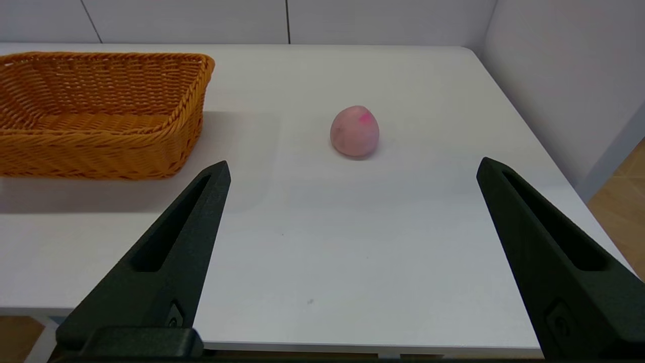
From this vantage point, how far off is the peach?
373 mm

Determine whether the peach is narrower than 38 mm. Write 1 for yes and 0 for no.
0

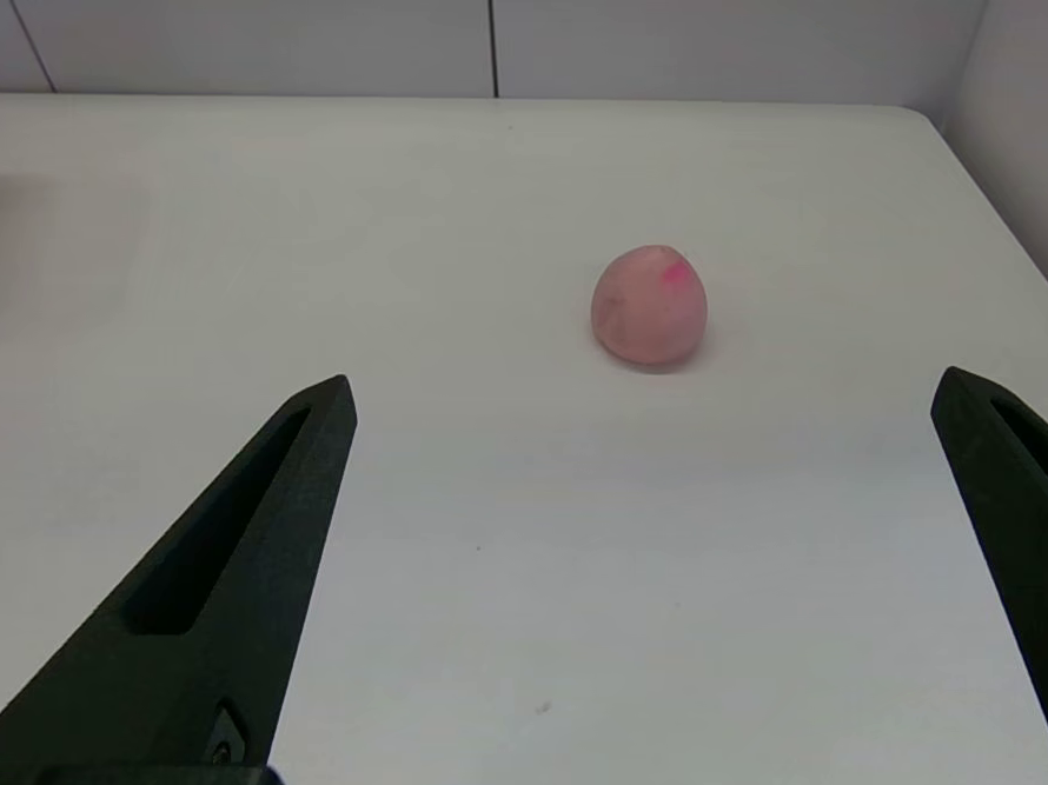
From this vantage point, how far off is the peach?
371 mm

